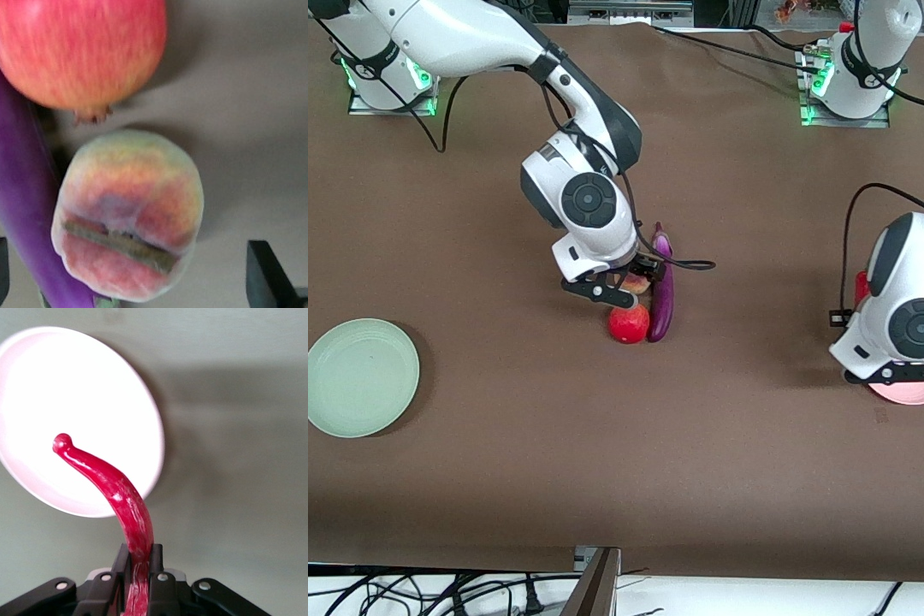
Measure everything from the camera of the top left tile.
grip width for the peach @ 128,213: 6.4 centimeters.
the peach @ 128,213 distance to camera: 17.1 centimeters.
